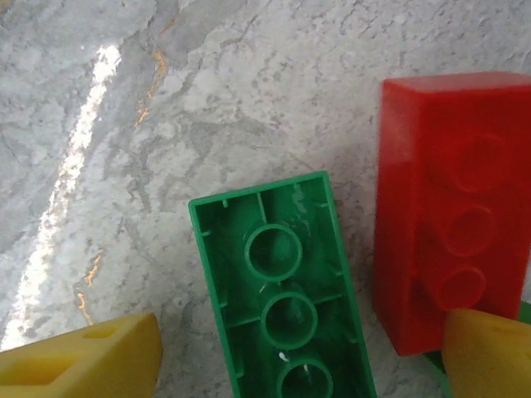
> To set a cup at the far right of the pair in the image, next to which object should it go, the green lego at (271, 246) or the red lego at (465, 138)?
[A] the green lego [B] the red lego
[B]
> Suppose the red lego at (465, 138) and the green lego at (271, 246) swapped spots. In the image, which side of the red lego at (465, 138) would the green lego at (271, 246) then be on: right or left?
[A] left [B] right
[B]
